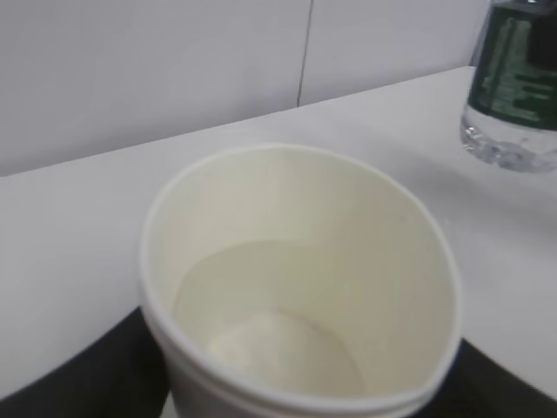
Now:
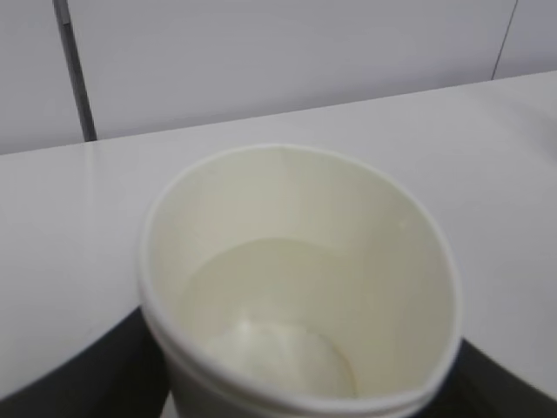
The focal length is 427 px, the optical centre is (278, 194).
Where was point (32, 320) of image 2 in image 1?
out of view
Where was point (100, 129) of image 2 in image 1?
out of view
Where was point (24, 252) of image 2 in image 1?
out of view
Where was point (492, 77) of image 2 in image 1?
[298, 105]
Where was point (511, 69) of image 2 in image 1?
[314, 96]
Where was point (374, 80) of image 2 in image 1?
[184, 115]
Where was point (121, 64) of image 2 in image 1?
out of view
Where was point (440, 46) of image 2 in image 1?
[245, 81]
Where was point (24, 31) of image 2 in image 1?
out of view
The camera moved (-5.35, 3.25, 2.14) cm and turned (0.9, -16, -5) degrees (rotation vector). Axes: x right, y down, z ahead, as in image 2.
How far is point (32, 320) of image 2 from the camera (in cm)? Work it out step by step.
In image 1: out of view, so can't triangulate
Depth by eye ≈ 17.3 cm
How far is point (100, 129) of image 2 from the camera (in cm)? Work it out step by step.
In image 1: out of view, so can't triangulate
Depth by eye ≈ 30.0 cm
